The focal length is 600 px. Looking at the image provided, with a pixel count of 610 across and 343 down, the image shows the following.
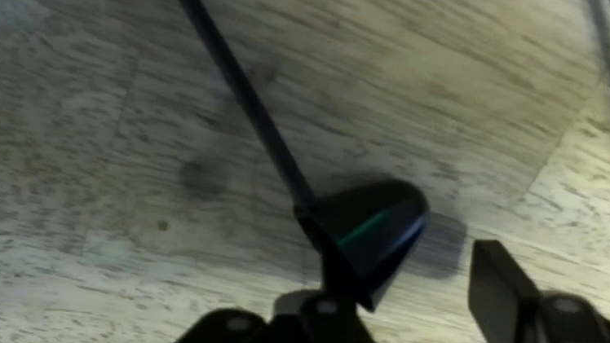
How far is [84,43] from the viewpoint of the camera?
139 mm

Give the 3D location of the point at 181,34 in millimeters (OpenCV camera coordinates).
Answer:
(-29, -32, 140)

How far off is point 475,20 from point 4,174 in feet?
0.400

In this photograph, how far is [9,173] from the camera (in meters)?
0.151

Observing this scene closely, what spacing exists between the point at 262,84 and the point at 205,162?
2.5 centimetres

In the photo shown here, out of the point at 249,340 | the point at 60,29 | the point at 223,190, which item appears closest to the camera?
the point at 249,340

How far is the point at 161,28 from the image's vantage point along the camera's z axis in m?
0.139

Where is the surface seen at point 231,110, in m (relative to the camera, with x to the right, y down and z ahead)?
(-0.018, -0.015, 0.149)

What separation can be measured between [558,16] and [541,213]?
5.4 centimetres

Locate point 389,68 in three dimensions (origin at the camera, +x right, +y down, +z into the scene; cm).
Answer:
(2.1, -2.5, 14.8)

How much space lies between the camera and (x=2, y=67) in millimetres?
140

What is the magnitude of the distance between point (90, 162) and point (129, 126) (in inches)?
0.57

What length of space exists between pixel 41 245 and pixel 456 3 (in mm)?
123

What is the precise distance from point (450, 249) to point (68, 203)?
106 mm

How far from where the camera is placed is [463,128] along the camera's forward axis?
15.6 cm

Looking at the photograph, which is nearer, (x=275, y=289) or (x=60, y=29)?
(x=60, y=29)

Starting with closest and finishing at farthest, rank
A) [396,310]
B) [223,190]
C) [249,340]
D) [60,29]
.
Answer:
[249,340] < [60,29] < [223,190] < [396,310]

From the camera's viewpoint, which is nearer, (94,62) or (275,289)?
(94,62)

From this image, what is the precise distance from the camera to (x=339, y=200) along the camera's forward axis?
0.495 feet

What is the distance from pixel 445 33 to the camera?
14.6cm

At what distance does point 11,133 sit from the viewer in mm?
147

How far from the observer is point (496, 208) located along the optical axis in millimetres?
167

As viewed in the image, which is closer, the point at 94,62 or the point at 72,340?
the point at 94,62
